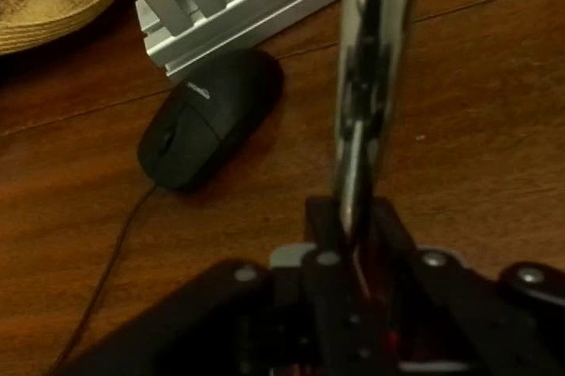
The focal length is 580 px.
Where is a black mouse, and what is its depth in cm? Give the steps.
Location: (215, 108)
Edges: (150, 177), (265, 54)
Size in pixels = sqrt((265 - 150)**2 + (177 - 54)**2) = 168 px
Real size ~ 10.3 cm
Distance from the camera = focal length * real size / size in pixels = 580 * 10.3 / 168 = 35.6 cm
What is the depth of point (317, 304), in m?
0.105
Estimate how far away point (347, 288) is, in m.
0.115
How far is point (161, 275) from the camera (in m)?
0.330
